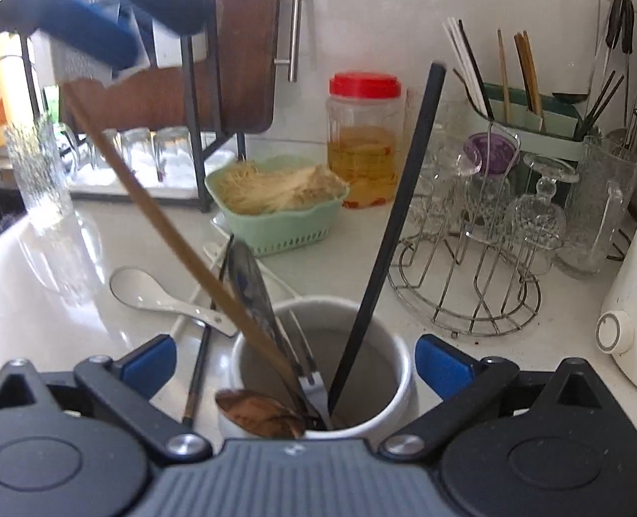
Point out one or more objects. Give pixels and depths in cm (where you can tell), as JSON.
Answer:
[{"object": "white ceramic spoon", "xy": [150, 294], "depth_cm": 32.9}, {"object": "red-lidded jar", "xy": [365, 139], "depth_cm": 44.3}, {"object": "black chopstick", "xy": [391, 240]}, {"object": "green holder", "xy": [537, 114], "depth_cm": 37.3}, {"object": "white tabletop", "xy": [40, 320], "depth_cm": 29.1}, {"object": "long wooden handle", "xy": [176, 244]}]

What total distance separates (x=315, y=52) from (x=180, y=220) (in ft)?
0.98

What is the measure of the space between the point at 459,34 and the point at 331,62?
20.0cm

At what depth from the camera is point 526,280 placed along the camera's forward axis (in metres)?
0.35

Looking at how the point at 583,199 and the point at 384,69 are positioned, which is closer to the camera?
the point at 583,199

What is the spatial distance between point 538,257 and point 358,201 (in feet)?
0.78

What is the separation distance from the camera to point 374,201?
484 mm

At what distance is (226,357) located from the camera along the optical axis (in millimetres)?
279

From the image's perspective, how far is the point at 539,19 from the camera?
0.36 m

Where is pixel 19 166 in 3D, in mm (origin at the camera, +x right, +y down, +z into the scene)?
(-418, -127, 384)

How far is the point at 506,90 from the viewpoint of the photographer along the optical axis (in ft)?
1.29

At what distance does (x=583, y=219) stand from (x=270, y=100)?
40.5 cm

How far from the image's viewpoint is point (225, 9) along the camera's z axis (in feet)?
1.34

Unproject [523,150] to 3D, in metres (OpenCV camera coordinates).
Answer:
(0.240, -0.123, 0.371)

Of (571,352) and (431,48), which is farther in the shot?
(431,48)

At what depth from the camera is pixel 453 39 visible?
34.5 centimetres

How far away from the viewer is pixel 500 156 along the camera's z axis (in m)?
0.31

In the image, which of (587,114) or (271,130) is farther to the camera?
(271,130)
